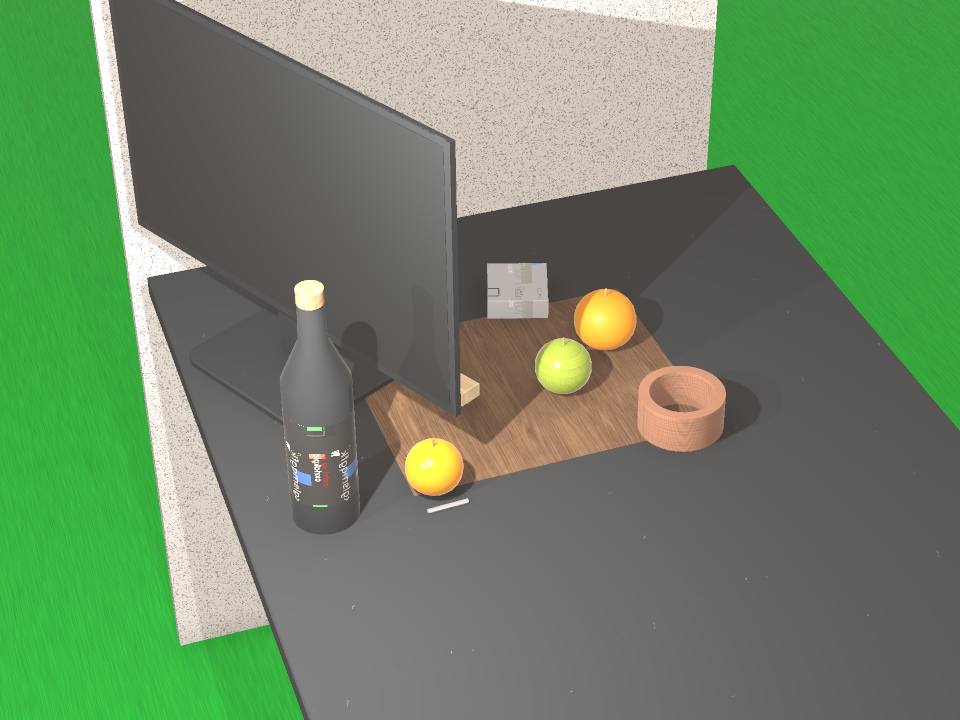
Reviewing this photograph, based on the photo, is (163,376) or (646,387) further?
(163,376)

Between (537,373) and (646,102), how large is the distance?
61.8cm

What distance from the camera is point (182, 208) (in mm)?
2473

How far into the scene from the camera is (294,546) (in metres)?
2.200

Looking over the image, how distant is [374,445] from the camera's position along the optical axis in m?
2.338

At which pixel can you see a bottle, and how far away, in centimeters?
(319, 423), 212.2 centimeters

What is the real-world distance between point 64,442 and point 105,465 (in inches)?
4.09

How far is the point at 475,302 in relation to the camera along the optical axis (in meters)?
2.565

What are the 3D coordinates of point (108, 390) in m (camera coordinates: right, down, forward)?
(-0.674, 0.055, 3.680)

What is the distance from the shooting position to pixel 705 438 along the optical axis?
2.318 meters

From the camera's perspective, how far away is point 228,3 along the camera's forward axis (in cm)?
255.6

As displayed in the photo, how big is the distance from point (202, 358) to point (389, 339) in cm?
30.0

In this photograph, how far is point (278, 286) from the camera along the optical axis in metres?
2.393

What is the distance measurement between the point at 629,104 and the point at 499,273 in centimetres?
41.7

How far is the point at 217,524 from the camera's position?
3040 mm

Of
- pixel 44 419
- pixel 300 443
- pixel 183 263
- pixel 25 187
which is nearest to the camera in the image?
pixel 300 443

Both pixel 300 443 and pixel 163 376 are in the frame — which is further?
pixel 163 376

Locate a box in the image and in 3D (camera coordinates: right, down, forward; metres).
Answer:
[517, 290], at (0.047, -0.087, 2.536)

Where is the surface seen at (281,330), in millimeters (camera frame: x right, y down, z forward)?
(-240, -36, 2453)
